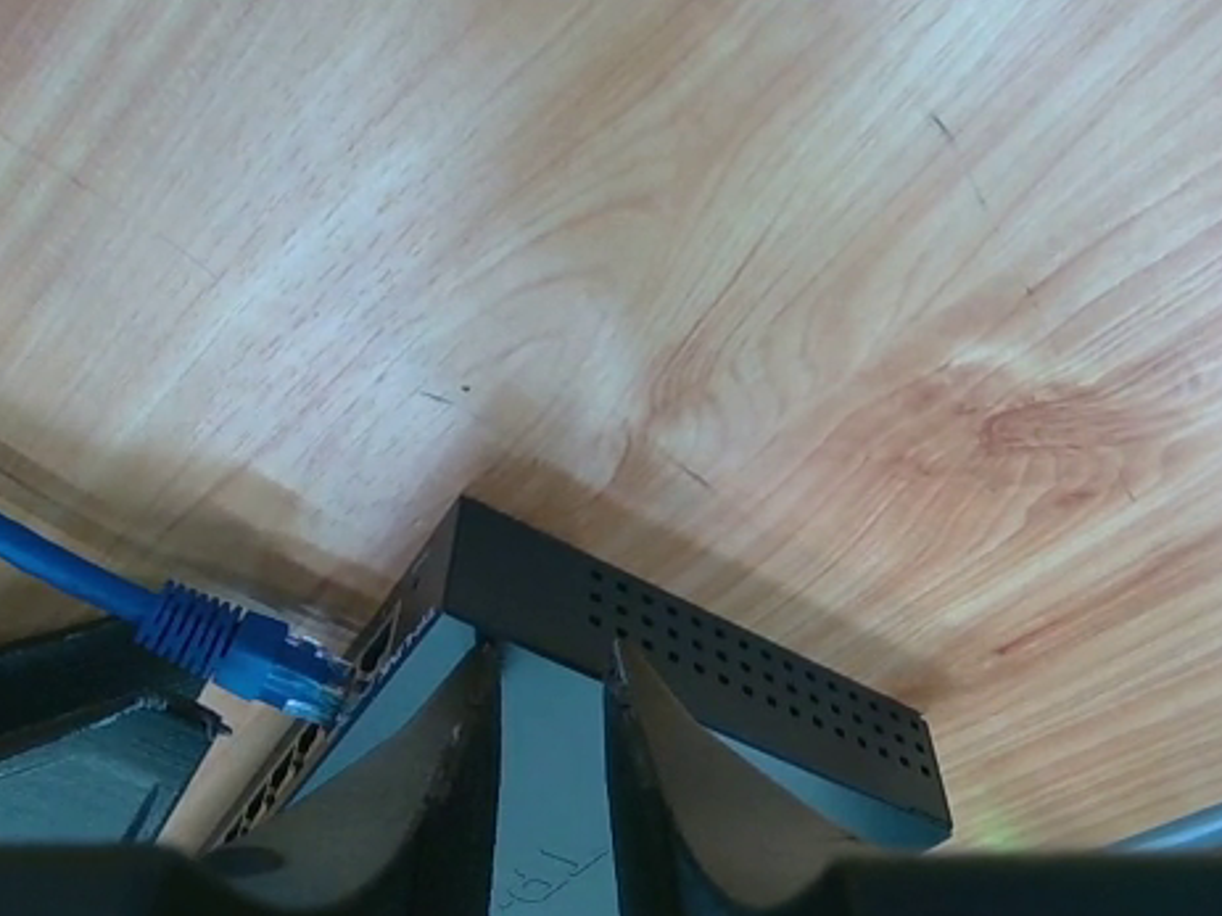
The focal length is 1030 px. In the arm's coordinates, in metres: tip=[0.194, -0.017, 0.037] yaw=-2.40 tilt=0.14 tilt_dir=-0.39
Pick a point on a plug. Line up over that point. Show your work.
Plug: pixel (267, 658)
Spot straight below the gripper: (554, 627)
Error right in the picture ~ -0.048 m
Error up in the picture ~ -0.016 m
Picture right, in the arm's axes = (cos(yaw), sin(yaw)) = (cos(-2.40), sin(-2.40)) = (-0.737, -0.675)
Picture up, in the arm's axes = (-sin(yaw), cos(yaw)) = (0.675, -0.737)
Move = error right * picture right + error up * picture up = -0.048 * (-0.737, -0.675) + (-0.016) * (0.675, -0.737) = (0.025, 0.044) m
New position = tip + move = (0.194, -0.017) + (0.025, 0.044) = (0.219, 0.027) m
Length of the move = sqrt(0.025**2 + 0.044**2) = 0.051 m
Already lined up (within 0.02 m)? 0.051 >= 0.02, so no
